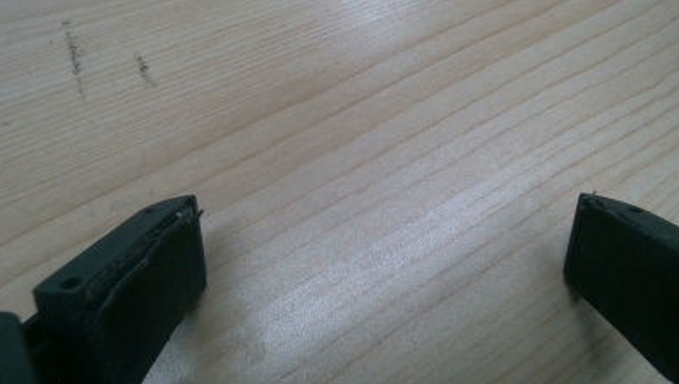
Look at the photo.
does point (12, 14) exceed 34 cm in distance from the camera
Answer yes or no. no
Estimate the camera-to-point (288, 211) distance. 10.9 cm
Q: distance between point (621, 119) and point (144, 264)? 14.5 cm
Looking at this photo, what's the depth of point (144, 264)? 6.3 cm
